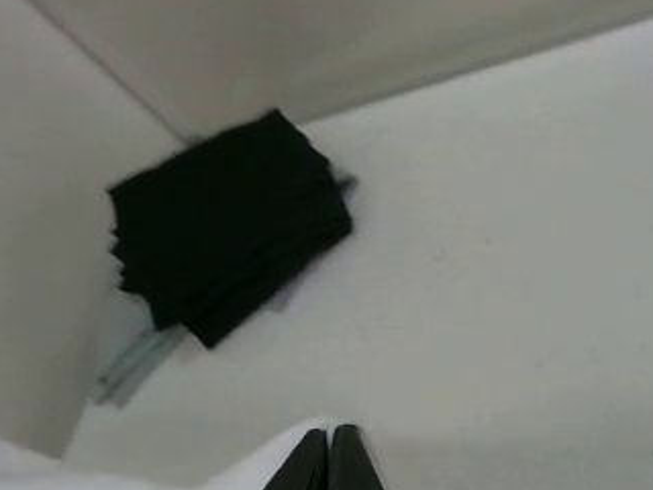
Between the point at (403, 62) and the point at (603, 376), the lens is nearest to the point at (603, 376).
The point at (427, 7) has a depth from the camera of 76.5 cm.
In camera coordinates, the point at (211, 88) has a depth of 98.7 cm.
The point at (45, 170) is at a depth of 94.5 cm.
The point at (621, 350) has a depth from the camera of 48.5 cm.
The range from the camera to the point at (243, 154) is 77.0 cm.
The point at (243, 154) and the point at (45, 170) are 29.9 cm apart.
